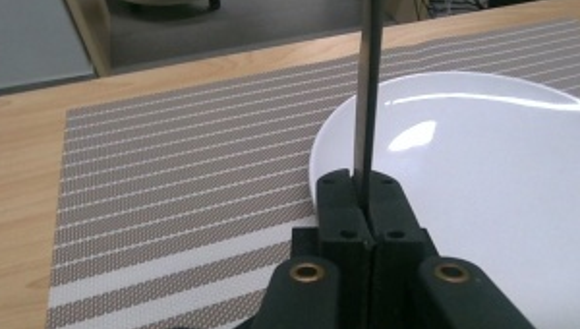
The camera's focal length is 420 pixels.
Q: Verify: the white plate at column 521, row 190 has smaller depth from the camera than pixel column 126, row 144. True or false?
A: True.
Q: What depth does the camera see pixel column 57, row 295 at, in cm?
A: 19.7 centimetres.
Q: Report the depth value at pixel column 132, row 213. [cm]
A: 23.3 centimetres.
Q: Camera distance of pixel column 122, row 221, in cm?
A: 22.8 centimetres.
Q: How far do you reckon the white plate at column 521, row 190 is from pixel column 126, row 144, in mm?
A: 241 millimetres.
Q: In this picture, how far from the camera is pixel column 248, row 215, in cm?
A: 22.7 centimetres.
